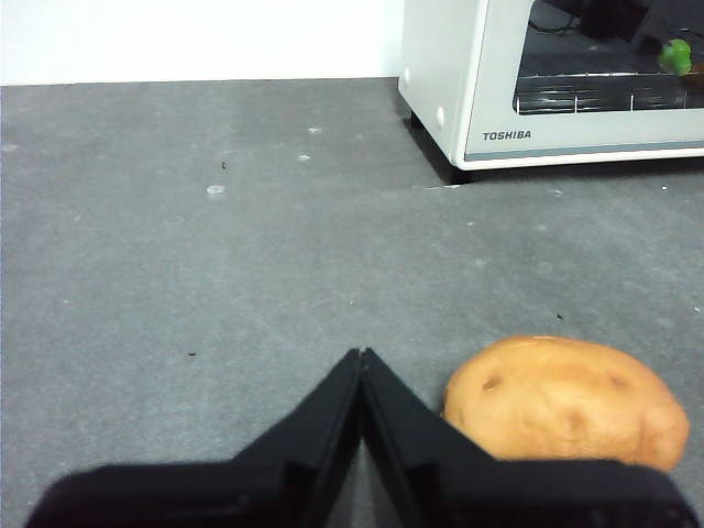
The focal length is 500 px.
Input: Say whether the arm needs to shift left or right to align with the potato.
Output: Right
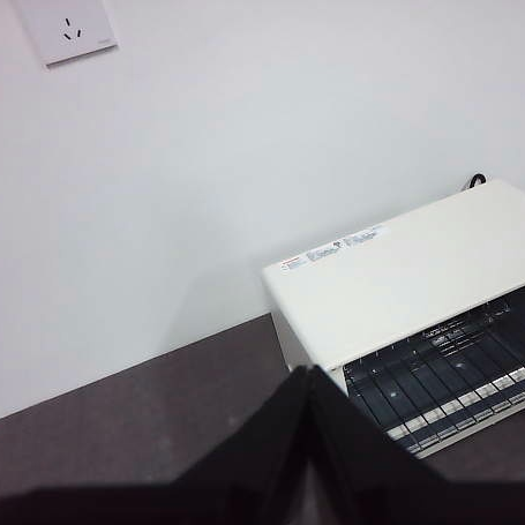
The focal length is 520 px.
Input: Say whether the arm needs to shift left or right to align with the cream-white oven.
Output: Right
